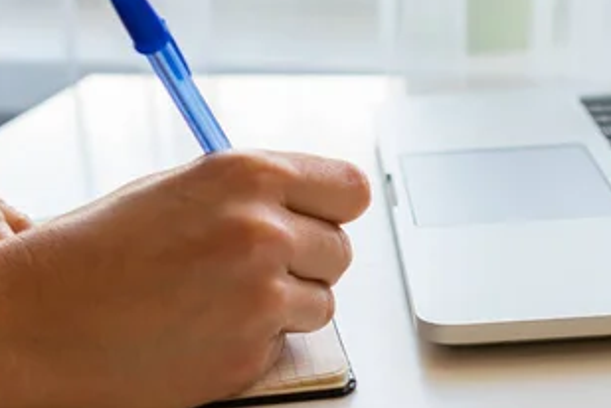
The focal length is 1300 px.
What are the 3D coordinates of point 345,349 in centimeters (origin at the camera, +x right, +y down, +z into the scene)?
(2, 7, 59)

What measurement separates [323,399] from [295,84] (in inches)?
22.8

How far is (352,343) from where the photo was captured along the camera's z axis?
60 centimetres

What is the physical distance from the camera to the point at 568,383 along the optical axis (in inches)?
21.5

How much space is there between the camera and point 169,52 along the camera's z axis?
1.90ft

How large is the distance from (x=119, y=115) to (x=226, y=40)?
666 mm

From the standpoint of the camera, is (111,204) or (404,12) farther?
(404,12)

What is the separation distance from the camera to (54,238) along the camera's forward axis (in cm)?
53

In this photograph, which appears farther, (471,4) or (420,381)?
(471,4)

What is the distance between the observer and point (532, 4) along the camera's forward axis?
1.53 metres

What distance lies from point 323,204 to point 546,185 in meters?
0.21

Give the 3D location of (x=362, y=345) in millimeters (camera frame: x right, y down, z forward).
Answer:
(26, 65, 596)

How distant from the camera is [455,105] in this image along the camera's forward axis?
927 millimetres

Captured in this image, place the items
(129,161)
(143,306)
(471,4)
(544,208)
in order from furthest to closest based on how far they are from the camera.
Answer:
(471,4) > (129,161) > (544,208) > (143,306)

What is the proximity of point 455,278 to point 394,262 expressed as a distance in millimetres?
86

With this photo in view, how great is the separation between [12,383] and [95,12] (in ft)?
4.09

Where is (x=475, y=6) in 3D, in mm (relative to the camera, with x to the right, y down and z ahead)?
(204, -236, 1548)

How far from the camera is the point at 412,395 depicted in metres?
0.54

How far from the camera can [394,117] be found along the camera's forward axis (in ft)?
2.96

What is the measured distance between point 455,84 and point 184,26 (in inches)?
22.0

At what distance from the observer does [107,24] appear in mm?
1704

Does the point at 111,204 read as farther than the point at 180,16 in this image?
No

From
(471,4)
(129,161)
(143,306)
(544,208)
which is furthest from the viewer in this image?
(471,4)
